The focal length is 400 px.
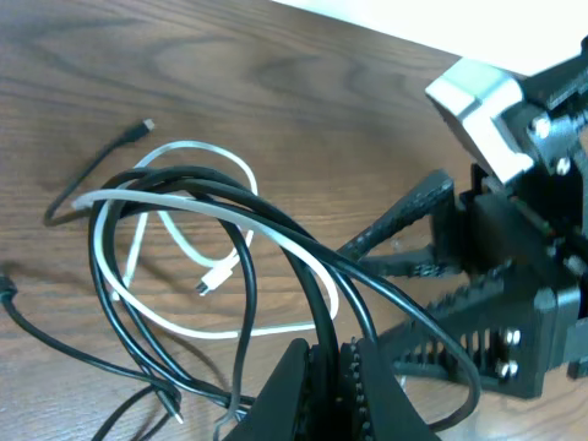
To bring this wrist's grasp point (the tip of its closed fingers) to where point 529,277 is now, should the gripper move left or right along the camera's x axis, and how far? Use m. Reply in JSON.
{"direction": "right", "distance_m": 0.077}

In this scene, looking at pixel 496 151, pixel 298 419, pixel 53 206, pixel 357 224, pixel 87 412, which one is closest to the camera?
pixel 298 419

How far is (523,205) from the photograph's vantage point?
0.550 feet

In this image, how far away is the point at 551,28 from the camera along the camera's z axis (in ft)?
2.019

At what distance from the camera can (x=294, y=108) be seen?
0.451m

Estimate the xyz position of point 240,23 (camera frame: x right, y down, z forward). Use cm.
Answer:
(-5.7, -21.5, 44.1)

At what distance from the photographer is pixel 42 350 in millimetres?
292

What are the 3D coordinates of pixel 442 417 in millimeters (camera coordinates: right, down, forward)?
(176, 232, 452)

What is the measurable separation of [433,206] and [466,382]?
8.9cm

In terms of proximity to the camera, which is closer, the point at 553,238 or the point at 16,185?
the point at 553,238

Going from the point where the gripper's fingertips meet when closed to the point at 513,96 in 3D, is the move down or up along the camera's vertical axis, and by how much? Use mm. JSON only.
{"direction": "up", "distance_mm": 76}

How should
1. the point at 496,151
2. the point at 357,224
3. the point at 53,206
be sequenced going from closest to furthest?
1. the point at 496,151
2. the point at 53,206
3. the point at 357,224

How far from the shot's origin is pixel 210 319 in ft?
1.153

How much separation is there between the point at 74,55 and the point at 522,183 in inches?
14.07

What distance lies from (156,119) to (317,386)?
340mm

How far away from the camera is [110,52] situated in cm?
36.4

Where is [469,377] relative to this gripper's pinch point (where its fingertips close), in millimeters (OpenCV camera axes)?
(57, 25, 48)

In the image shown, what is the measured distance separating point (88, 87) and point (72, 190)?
3.57 inches

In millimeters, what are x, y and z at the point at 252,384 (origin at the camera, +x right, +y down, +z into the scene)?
(-35, 145, 356)

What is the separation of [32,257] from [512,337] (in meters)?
0.313

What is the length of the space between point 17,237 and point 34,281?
34 millimetres

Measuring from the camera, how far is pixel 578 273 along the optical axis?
131mm

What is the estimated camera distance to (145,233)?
1.124 ft

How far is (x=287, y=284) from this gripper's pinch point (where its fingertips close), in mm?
302

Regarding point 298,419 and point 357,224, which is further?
point 357,224

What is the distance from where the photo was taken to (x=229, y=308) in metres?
0.362
